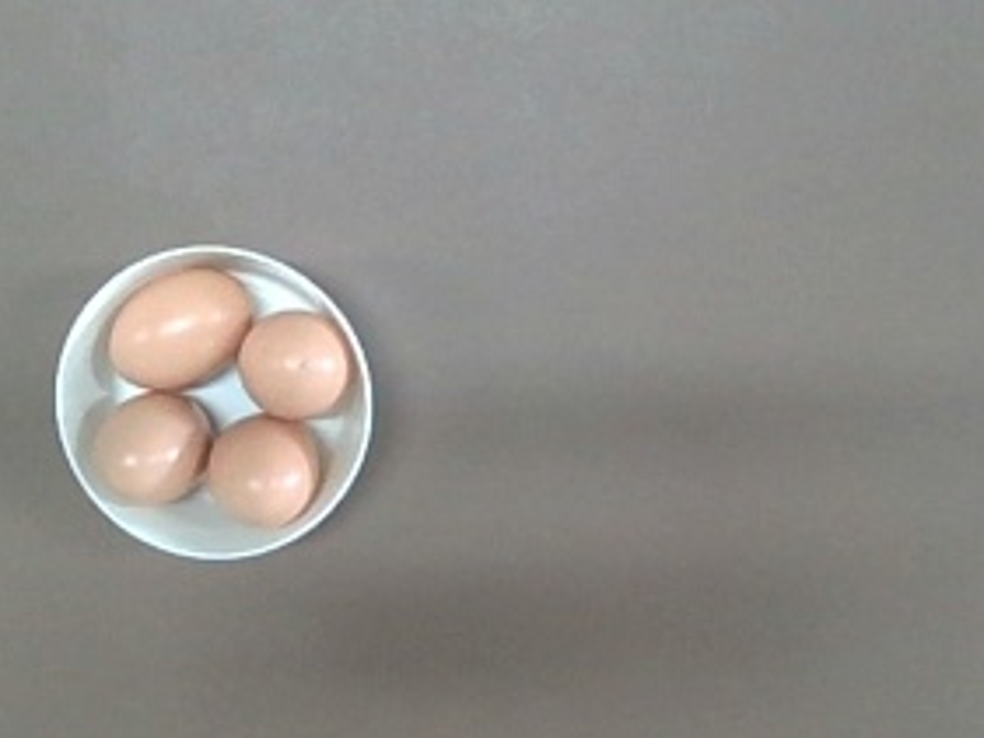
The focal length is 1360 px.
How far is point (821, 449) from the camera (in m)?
0.553
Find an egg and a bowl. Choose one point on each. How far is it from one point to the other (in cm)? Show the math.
Egg: at (180, 327), depth ~ 51.1 cm
Bowl: at (89, 389), depth ~ 52.8 cm
Gap in the image plane ~ 4.6 cm
Depth gap = 52.8 - 51.1 = 1.7 cm
Straight-line distance = sqrt(gap in the image plane**2 + depth gap**2) = sqrt(4.6**2 + 1.7**2) = 4.9 cm
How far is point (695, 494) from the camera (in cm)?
55.7
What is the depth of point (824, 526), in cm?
55.8
